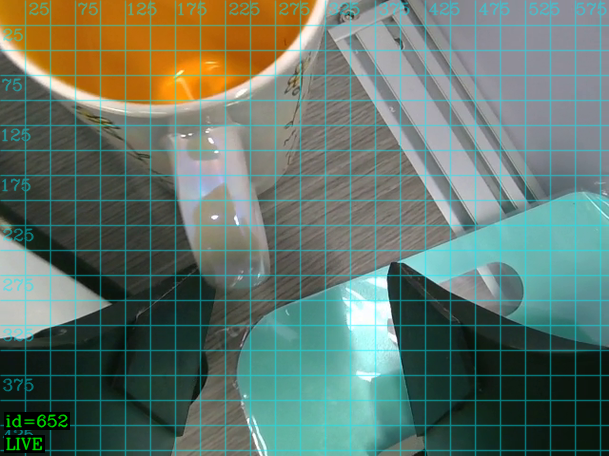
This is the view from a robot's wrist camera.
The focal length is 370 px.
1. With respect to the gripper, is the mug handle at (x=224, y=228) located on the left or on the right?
left
